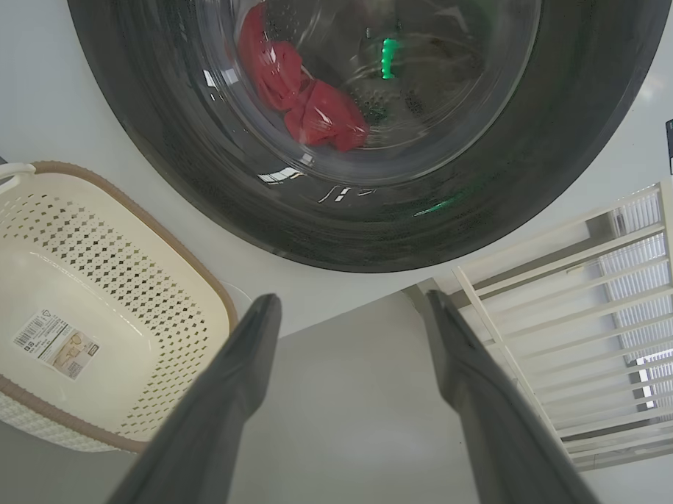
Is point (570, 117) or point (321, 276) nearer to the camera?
point (570, 117)

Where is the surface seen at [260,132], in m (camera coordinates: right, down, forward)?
(-0.085, -0.135, 0.421)

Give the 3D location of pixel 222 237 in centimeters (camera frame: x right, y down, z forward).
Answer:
(-15.5, -1.8, 50.7)

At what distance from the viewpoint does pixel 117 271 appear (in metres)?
0.519

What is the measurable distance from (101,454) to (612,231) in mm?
1846

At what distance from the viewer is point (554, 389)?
6.903 ft

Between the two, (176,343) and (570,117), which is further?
(176,343)

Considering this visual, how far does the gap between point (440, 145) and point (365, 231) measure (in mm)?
129

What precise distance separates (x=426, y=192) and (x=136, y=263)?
40.0 centimetres

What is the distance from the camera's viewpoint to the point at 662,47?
1.010ft

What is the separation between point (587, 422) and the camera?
2.314m

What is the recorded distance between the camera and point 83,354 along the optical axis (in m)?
0.480

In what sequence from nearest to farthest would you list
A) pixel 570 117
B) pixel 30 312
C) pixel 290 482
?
1. pixel 570 117
2. pixel 30 312
3. pixel 290 482

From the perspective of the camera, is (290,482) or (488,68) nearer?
(488,68)

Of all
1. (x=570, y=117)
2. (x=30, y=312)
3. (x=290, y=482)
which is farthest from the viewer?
(x=290, y=482)

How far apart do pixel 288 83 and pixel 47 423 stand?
432 mm

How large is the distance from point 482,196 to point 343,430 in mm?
708

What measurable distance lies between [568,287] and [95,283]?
6.086 ft

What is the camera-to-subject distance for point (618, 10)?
0.887 feet

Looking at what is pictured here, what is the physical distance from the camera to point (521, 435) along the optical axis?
0.184ft

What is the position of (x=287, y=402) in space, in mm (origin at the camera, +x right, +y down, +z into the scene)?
(-102, 318, 748)

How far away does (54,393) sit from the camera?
43.3 centimetres

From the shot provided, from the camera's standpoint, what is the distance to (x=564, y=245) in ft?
5.158
